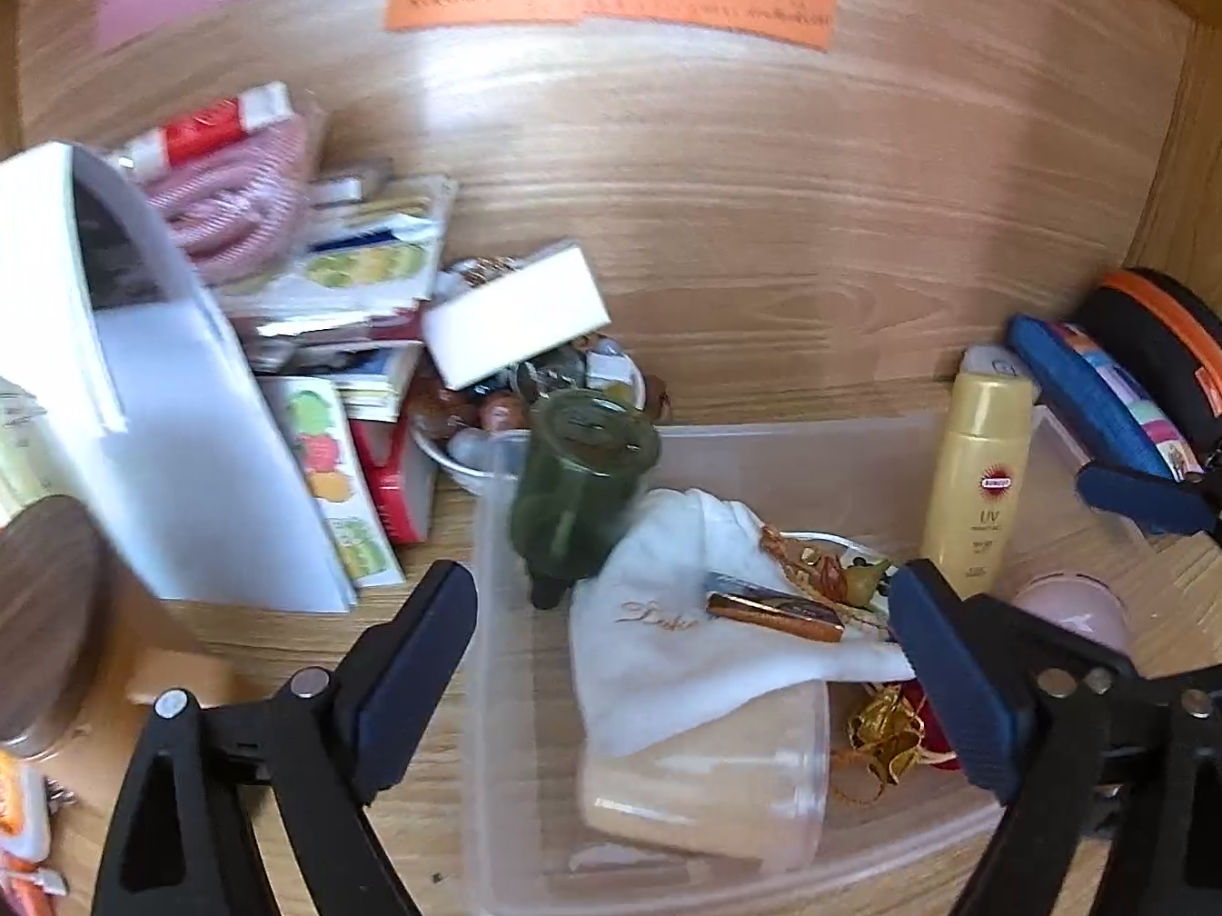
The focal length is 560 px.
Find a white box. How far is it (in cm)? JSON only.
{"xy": [516, 313], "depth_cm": 20.9}
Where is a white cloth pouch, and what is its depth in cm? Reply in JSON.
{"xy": [656, 643], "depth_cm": 14.3}
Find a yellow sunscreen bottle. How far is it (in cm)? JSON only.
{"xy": [974, 490], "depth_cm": 20.8}
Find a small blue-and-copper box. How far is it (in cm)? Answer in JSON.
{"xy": [774, 615], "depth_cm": 16.5}
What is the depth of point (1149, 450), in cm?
25.3
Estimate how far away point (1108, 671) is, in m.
0.065
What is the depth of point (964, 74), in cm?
24.5
